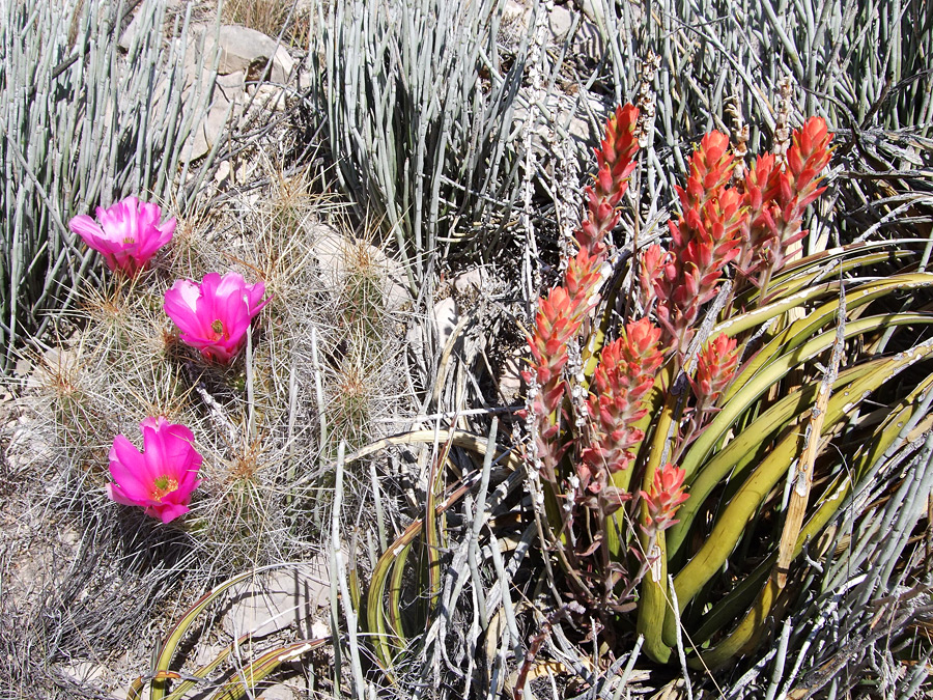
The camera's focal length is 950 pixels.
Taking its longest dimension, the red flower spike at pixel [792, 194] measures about 5 inches.
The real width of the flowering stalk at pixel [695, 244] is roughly 2 inches.
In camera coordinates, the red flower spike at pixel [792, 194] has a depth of 25 inches.
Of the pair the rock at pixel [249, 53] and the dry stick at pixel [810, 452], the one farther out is the rock.
